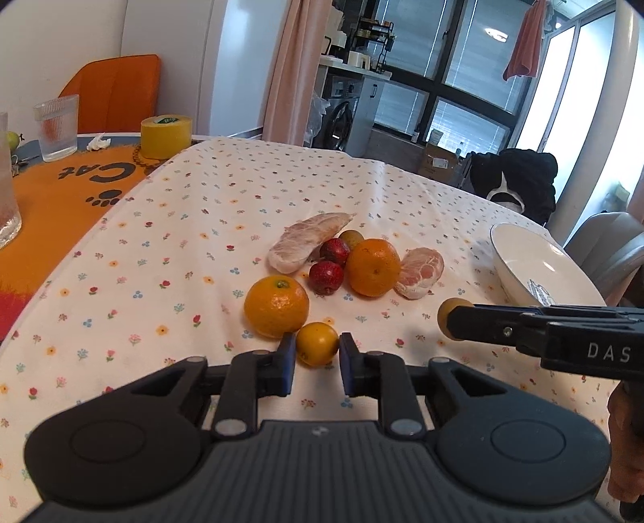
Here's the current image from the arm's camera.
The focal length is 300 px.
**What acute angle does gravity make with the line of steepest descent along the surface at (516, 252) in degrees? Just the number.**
57

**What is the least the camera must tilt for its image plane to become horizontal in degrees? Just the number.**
53

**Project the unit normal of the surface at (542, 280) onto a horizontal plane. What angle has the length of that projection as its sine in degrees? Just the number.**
10

